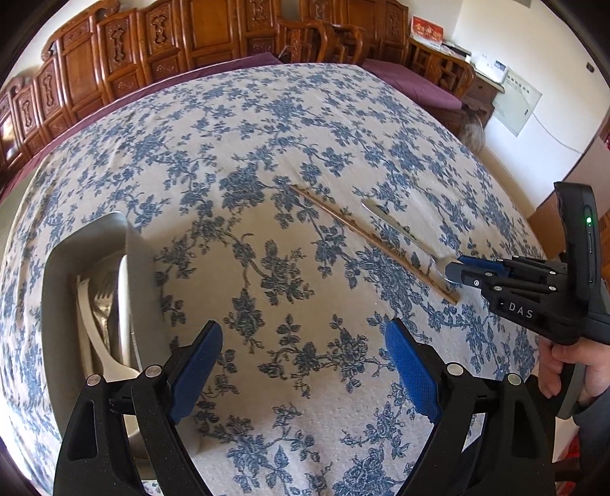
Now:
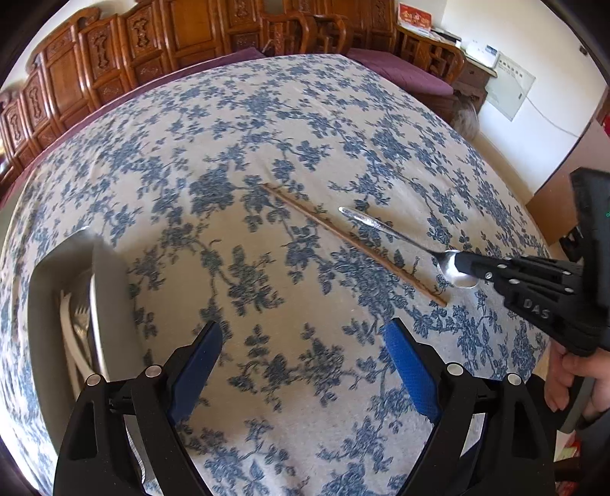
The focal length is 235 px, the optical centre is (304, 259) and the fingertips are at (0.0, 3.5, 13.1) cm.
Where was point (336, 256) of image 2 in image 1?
[361, 255]
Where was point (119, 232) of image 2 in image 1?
[145, 221]
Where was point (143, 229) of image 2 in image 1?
[171, 220]
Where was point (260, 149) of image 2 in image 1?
[287, 152]
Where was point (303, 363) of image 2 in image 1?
[331, 350]
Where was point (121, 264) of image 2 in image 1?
[149, 251]
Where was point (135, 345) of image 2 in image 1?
[161, 331]
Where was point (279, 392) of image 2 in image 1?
[308, 378]
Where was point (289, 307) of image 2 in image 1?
[319, 299]
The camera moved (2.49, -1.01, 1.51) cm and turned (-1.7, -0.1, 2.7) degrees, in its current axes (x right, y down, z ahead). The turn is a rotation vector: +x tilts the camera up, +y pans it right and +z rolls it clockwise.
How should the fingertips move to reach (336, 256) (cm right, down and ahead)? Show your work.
In image 1: (361, 255)
Lens distortion: small
With the camera's turn undone = (361, 255) rotated by (1.7, 0.1, -2.7) degrees = (361, 245)
Disparity in x = 361 - 336 = 25 px
Pixels from centre = 361 - 304 = 57 px
Depth = (focal length · move right - pixels from centre · move ahead) / disparity = (235 · 2.49 - 57 · 1.51) / 25 = (585.15 - 86.07) / 25 = 499.08 / 25 = 20.0 cm
Right of the camera = (x - centre x) · depth / focal length = (336 - 304) · 20.0 / 235 = 2.7 cm
Down from the camera = (y - centre y) · depth / focal length = (256 - 259) · 20.0 / 235 = -0.3 cm
Offset = (right, down, depth) - fingertips = (2.7, -0.3, 20.0) - (0.0, 3.5, 13.1) = (2.7, -3.8, 6.9) cm
Would closing now pinch that exact spot? no
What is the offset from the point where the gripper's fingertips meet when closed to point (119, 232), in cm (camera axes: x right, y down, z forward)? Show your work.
In image 1: (145, 221)
Lens distortion: too large to triangulate
Estimated depth ≈ 19.5 cm
Right of the camera ≈ -20.0 cm
Down from the camera ≈ -3.0 cm
Offset = (right, down, depth) - fingertips = (-20.0, -3.0, 19.5) - (0.0, 3.5, 13.1) = (-20.0, -6.5, 6.4) cm
Would closing now pinch that exact spot? no
